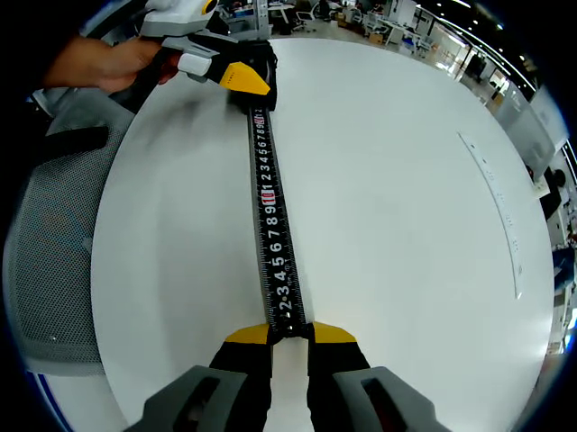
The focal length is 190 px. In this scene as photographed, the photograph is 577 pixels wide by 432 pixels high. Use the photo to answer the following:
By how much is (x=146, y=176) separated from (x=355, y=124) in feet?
0.82

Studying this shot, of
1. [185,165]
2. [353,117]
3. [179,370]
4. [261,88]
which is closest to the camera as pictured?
[179,370]

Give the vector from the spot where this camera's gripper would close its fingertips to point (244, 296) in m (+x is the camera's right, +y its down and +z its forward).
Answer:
(-0.039, -0.010, 0.008)

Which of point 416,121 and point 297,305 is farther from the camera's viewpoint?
point 416,121

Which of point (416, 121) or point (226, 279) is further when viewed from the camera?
point (416, 121)

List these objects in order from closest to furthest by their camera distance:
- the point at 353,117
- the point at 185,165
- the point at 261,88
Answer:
1. the point at 261,88
2. the point at 185,165
3. the point at 353,117

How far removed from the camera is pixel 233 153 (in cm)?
17.3

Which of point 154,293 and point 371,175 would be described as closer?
point 154,293

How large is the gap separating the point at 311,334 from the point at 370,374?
0.04 meters

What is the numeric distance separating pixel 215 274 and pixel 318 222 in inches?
3.64

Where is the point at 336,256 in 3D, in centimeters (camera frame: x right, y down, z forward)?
(3.5, 2.2, 14.4)

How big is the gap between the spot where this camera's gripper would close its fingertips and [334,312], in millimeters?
29

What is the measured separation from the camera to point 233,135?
0.593 feet

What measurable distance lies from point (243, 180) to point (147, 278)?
13.0 cm

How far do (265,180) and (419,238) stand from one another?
5.74 inches

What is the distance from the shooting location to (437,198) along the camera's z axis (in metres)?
0.16

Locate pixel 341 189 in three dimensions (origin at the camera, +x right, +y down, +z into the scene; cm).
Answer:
(4.3, -3.4, 16.1)

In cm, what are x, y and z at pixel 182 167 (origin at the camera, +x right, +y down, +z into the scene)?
(-11.4, -6.3, 16.9)

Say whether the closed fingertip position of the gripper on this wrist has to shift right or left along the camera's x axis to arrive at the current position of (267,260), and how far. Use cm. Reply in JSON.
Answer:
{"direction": "left", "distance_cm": 1.9}

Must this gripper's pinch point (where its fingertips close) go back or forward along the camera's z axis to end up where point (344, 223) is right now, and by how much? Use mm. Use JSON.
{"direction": "forward", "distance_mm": 26}

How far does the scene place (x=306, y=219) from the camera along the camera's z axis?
15.2cm

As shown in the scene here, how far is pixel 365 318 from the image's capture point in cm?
12.9

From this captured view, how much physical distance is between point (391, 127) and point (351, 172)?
10.4 centimetres

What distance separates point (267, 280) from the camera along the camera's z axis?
0.376ft

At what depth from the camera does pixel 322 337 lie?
84mm

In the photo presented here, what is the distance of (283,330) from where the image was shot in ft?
0.34

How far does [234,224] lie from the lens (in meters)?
0.15
